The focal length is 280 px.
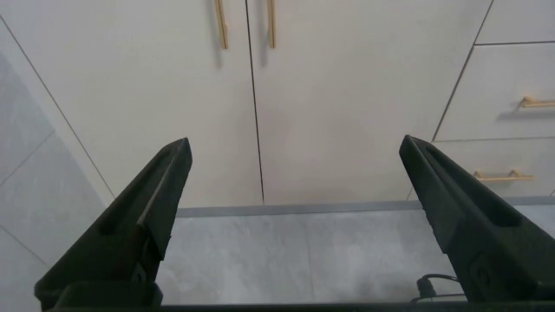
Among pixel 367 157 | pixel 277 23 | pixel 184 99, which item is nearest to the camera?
pixel 277 23

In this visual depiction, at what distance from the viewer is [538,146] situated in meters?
0.653

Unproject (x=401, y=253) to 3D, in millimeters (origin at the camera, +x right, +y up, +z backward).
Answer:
(350, -262, -805)

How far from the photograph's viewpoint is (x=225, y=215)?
888 mm

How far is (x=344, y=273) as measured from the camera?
2.513 ft

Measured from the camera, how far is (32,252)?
21.73 inches

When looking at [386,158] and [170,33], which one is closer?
[170,33]

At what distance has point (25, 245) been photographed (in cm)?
53.8

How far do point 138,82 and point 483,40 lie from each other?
24.79 inches

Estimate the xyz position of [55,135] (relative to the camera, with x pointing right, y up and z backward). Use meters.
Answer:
(-0.476, 0.055, -0.602)

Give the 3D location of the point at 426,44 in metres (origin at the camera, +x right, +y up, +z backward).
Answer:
(0.262, 0.206, -0.497)

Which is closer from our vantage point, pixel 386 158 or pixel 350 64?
pixel 350 64

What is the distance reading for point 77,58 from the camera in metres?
0.500

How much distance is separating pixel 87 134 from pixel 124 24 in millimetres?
275

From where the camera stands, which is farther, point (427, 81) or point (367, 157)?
point (367, 157)

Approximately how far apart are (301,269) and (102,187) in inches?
22.16

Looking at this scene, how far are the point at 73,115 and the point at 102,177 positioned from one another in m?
0.179

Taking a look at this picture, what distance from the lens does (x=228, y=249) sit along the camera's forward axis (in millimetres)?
816

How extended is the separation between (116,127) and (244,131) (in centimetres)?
27.2

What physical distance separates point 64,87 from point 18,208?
242 millimetres

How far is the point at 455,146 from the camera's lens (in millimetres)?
653

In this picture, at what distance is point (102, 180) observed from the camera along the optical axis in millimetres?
706

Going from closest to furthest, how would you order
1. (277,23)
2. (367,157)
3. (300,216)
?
1. (277,23)
2. (367,157)
3. (300,216)
